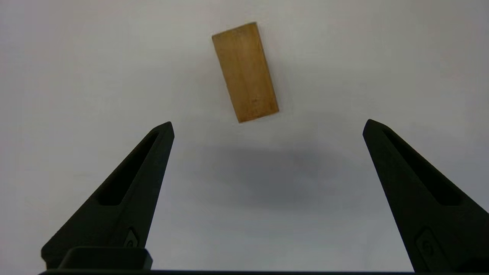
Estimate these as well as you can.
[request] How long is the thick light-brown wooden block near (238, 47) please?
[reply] 6.4 cm.
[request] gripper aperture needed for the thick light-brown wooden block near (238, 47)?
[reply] 3.2 cm.
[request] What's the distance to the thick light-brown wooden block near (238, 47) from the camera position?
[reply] 17.4 cm.
